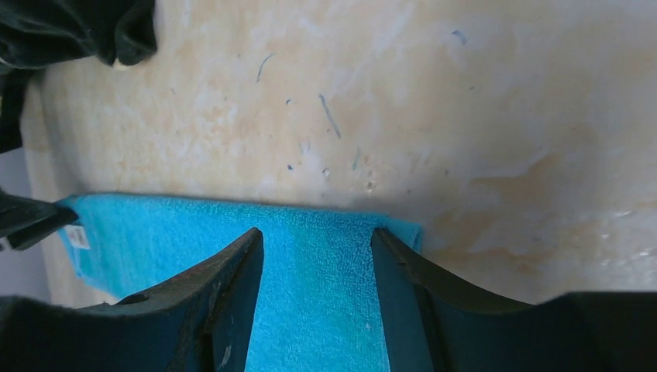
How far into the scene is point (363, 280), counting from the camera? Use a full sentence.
Point (363, 280) appears at a camera distance of 15.7 centimeters.
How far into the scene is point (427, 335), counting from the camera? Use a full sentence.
Point (427, 335) appears at a camera distance of 7.4 centimeters.
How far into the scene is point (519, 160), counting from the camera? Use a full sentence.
Point (519, 160) appears at a camera distance of 11.4 centimeters.
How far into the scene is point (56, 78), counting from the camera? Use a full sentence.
Point (56, 78) appears at a camera distance of 43.1 centimeters.
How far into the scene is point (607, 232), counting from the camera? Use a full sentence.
Point (607, 232) appears at a camera distance of 10.2 centimeters.
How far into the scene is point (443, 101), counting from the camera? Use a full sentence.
Point (443, 101) appears at a camera distance of 12.8 centimeters.
